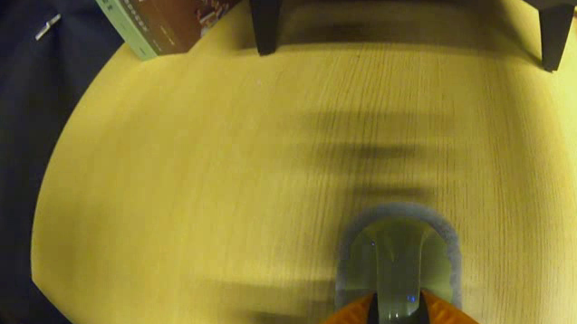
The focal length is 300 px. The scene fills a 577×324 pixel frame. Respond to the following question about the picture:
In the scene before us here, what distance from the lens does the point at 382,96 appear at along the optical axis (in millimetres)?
226

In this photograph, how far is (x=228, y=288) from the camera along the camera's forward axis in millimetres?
208

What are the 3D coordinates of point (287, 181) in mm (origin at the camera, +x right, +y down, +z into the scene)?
(-1, 16, 223)

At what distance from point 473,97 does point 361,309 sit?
200mm

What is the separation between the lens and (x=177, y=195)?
256mm

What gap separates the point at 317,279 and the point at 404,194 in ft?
0.296

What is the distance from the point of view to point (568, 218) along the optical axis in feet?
0.446

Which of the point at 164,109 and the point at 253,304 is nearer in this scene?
the point at 253,304

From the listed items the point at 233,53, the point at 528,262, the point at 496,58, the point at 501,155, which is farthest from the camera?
the point at 233,53

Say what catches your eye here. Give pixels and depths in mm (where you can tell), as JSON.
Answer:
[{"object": "table", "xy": [174, 203], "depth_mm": 254}, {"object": "glass", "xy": [399, 265]}]

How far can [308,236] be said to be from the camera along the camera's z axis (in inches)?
7.91

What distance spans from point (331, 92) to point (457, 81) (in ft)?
0.356

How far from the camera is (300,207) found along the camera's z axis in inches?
8.31

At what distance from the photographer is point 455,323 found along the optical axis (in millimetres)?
88

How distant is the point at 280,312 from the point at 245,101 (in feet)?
0.663

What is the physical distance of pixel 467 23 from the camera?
0.775ft

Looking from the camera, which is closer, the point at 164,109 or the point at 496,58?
the point at 496,58

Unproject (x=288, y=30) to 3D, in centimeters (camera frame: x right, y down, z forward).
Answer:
(-1.2, -16.4, 30.1)
